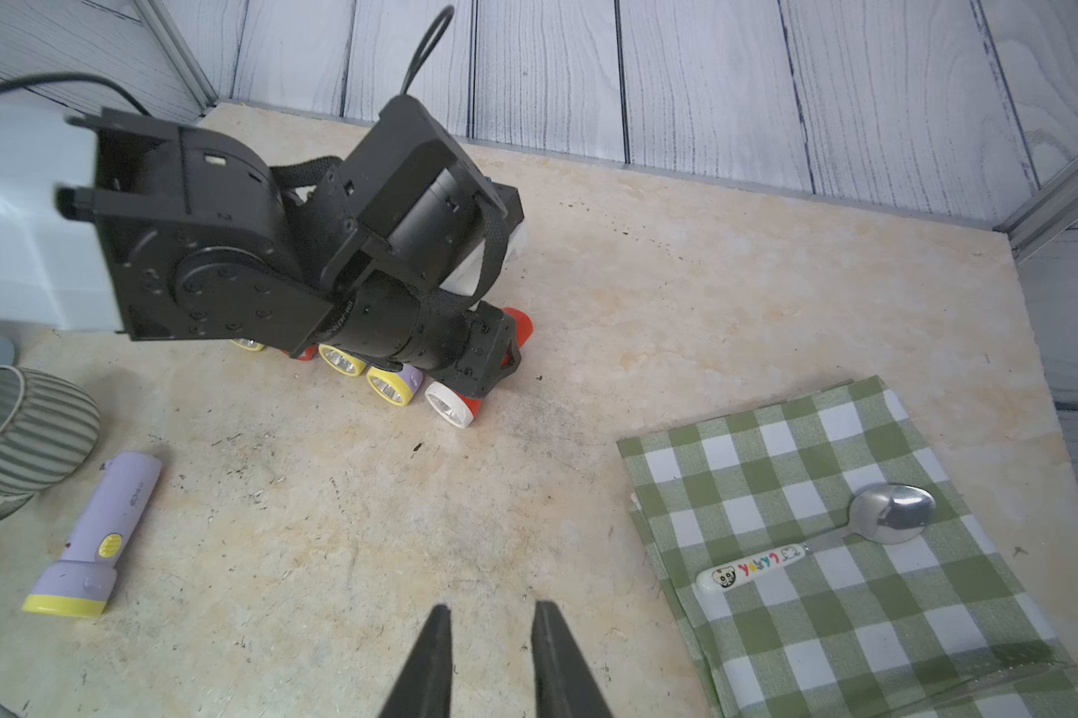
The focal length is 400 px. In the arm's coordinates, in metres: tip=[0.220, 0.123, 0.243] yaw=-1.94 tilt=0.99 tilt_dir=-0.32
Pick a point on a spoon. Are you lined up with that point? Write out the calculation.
Spoon: pixel (892, 510)
Going straight down, the gripper lands at: (524, 627)
Offset right in the picture ≈ 0.258 m
Offset up in the picture ≈ 0.067 m
Picture right, in the arm's axes = (cos(yaw), sin(yaw)) = (cos(-1.94), sin(-1.94)) = (-0.361, -0.933)
Picture up, in the arm's axes = (-sin(yaw), cos(yaw)) = (0.933, -0.361)
Move = offset right · picture right + offset up · picture up = 0.258 · (-0.361, -0.933) + 0.067 · (0.933, -0.361) = (-0.031, -0.265) m
New position = tip + move = (0.220, 0.123) + (-0.031, -0.265) = (0.189, -0.142) m
Distance to move = √((-0.031)² + (-0.265)²) = 0.267 m
Lined up (within 0.02 m)? 0.267 ≥ 0.02, so no
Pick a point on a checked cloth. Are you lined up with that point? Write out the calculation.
Checked cloth: pixel (864, 629)
Going straight down, the gripper lands at: (524, 627)
Offset right in the picture ≈ 0.223 m
Offset up in the picture ≈ 0.000 m
Picture right, in the arm's axes = (cos(yaw), sin(yaw)) = (cos(-1.94), sin(-1.94)) = (-0.361, -0.933)
Picture up, in the arm's axes = (-sin(yaw), cos(yaw)) = (0.933, -0.361)
Move = offset right · picture right + offset up · picture up = 0.223 · (-0.361, -0.933) + 0.000 · (0.933, -0.361) = (-0.081, -0.208) m
New position = tip + move = (0.220, 0.123) + (-0.081, -0.208) = (0.139, -0.085) m
Distance to move = √((-0.081)² + (-0.208)²) = 0.223 m
Lined up (within 0.02 m)? 0.223 ≥ 0.02, so no
